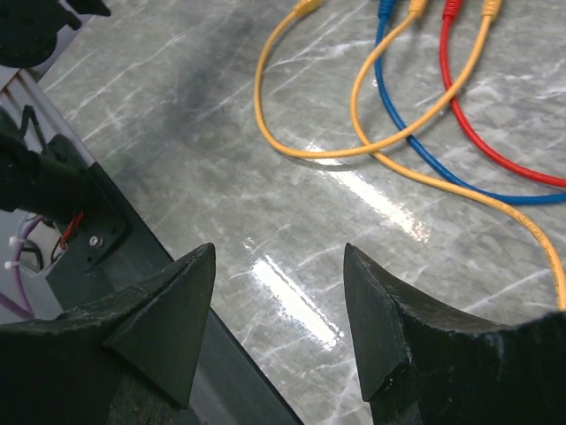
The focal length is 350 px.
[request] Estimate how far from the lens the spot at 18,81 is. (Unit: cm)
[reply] 53.7 centimeters.
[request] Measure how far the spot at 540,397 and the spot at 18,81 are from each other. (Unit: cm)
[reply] 70.9 centimeters.
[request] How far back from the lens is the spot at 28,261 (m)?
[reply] 0.407 meters.
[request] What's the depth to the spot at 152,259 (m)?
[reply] 0.346 meters.
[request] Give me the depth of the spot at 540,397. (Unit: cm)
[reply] 3.6 centimeters.
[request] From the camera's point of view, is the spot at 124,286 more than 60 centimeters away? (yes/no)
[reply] No.
